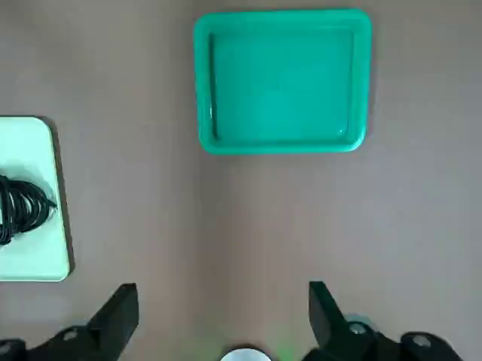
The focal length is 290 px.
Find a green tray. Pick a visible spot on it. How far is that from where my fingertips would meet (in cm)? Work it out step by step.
Where the fingertips would meet: at (226, 283), depth: about 15.6 cm
Green tray: at (283, 75), depth: about 58.2 cm
Ahead = object depth - fingertip depth = 58.2 - 15.6 = 42.6 cm
Right of the fingertips: about 9.2 cm
Down from the fingertips: about -26.8 cm
Total distance = sqrt(ahead^2 + right^2 + down^2) = sqrt(42.6^2 + 9.2^2 + (-26.8)^2) = 51.2 cm
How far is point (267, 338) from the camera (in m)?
0.716
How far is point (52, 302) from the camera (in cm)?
70.6
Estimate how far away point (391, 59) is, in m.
0.571
